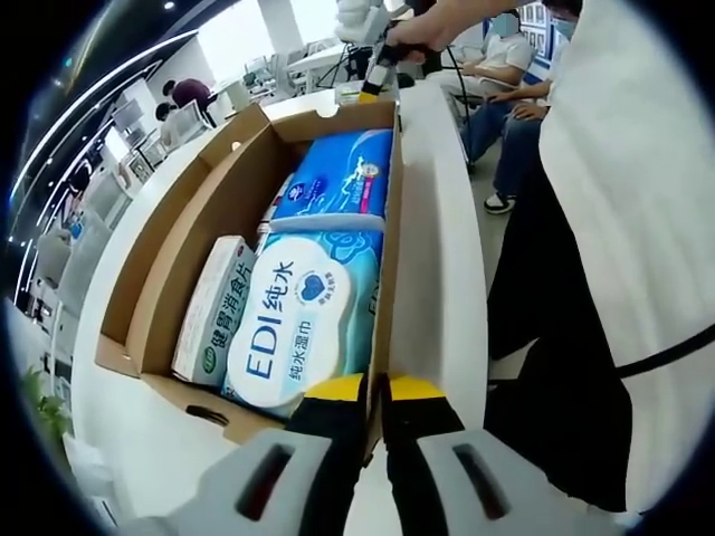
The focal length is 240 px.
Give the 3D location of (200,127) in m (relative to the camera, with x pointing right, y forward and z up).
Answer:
(-2.014, 1.844, 1.744)

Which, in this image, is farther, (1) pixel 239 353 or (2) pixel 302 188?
(2) pixel 302 188

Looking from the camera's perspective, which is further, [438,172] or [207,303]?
[438,172]

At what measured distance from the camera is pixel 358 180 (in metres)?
0.179

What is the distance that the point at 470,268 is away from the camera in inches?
7.69

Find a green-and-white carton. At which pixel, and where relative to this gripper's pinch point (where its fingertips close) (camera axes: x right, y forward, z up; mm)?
(212, 313), offset (-108, 13, 24)

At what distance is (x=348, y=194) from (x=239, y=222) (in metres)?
0.113

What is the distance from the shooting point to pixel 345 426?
0.217 ft

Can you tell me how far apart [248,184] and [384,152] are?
0.140 meters

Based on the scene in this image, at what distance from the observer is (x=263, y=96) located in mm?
2131

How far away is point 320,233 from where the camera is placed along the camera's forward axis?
0.168 metres

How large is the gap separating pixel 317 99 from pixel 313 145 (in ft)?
1.385

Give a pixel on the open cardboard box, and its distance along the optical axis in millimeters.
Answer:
(240, 189), 197 millimeters

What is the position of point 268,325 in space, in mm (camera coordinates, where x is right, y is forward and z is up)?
(-60, 129, -30)

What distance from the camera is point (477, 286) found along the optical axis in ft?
0.612

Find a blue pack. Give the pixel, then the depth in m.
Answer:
(346, 166), 0.190 m

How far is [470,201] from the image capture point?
23.2 centimetres

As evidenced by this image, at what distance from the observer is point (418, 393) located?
8.6 centimetres

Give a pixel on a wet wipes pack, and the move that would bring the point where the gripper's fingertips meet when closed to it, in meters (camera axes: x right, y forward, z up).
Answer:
(302,324), offset (-0.036, 0.003, 0.023)

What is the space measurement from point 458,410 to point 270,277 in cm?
16.1

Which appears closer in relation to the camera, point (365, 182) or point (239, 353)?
point (239, 353)
